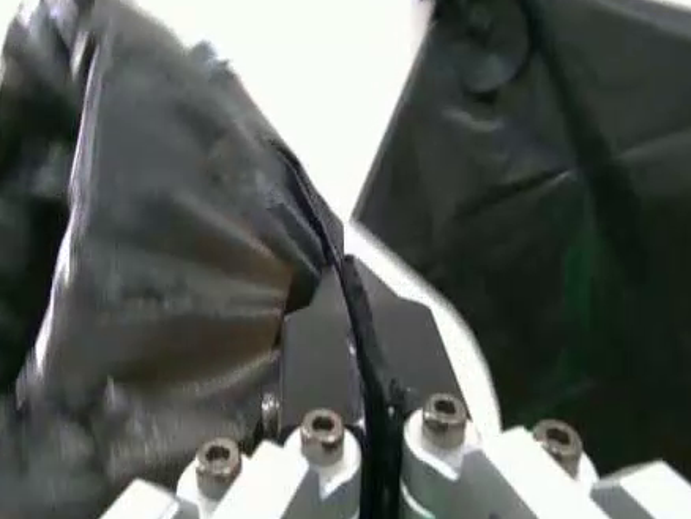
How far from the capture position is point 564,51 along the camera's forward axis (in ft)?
1.186

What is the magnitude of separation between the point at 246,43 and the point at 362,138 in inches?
5.46

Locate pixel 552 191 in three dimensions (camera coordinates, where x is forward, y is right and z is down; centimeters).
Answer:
(38.1, 14.5, -3.5)

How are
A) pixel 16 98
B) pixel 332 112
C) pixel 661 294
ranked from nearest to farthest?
pixel 16 98
pixel 661 294
pixel 332 112

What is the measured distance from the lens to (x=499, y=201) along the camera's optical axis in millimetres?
397

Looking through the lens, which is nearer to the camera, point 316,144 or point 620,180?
point 620,180

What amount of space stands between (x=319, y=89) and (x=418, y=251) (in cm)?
14.6

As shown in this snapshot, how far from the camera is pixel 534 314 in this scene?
387mm

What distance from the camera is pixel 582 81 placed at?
357 millimetres

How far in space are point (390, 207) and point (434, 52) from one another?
0.093 m

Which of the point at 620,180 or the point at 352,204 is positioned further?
the point at 352,204

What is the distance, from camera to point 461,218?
406 mm

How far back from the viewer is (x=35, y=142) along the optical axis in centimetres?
26.6

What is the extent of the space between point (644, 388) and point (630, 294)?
0.049 metres

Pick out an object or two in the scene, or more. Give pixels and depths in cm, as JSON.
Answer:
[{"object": "trash bin", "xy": [644, 253], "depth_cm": 34.5}]

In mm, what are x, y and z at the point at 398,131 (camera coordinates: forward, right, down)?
(414, 40, -75)

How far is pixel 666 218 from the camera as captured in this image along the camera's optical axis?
0.333 m

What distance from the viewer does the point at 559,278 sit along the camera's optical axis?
0.378 m
